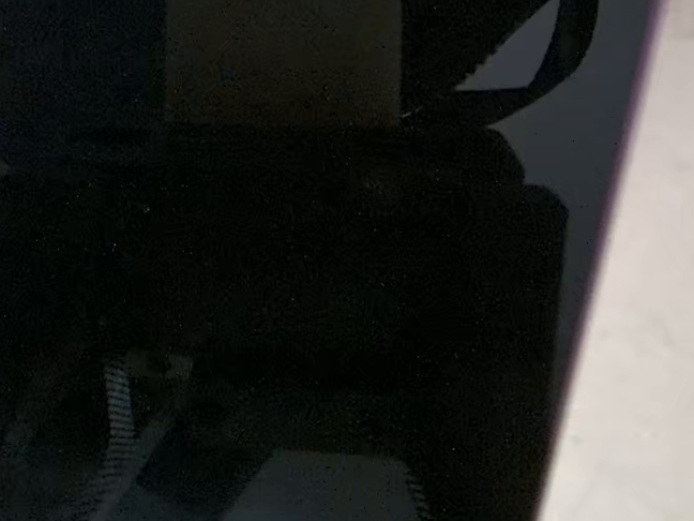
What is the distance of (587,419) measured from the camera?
179mm

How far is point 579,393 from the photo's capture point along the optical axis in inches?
6.92

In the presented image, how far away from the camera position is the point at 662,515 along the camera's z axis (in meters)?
0.199

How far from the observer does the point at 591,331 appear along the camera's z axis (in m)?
0.168

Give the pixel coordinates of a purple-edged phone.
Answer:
(214, 145)
